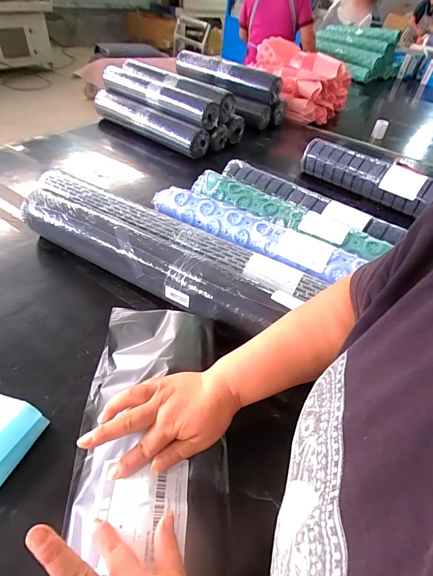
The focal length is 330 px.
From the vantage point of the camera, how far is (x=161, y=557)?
29.0cm

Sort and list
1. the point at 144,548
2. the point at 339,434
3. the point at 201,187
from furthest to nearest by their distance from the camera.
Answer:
the point at 201,187 → the point at 144,548 → the point at 339,434

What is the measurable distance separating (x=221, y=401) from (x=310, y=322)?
134 millimetres

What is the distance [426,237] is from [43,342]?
55.3 cm

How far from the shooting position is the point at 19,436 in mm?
423

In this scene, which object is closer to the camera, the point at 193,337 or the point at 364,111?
the point at 193,337

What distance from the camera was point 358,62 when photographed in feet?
7.532

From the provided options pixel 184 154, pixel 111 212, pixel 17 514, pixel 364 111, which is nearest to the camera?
pixel 17 514

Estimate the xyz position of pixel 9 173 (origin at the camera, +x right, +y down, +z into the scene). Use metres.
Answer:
(-0.566, -0.313, 0.912)

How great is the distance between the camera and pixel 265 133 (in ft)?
4.437

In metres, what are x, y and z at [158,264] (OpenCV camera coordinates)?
(-0.103, -0.042, 0.592)

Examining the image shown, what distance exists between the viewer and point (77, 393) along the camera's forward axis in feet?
1.602

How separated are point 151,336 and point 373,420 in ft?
1.152

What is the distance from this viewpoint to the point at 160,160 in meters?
1.150

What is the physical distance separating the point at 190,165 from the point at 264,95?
52.6 cm

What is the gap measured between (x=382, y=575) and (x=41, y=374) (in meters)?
0.494

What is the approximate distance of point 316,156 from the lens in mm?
1032

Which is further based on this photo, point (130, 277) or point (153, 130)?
point (153, 130)

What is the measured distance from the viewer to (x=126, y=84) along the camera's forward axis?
1.200 m

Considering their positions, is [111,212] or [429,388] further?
[111,212]

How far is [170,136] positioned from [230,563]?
1108 millimetres

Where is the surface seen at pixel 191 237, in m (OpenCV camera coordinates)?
(-0.048, -0.100, 0.654)

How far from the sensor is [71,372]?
1.686 ft
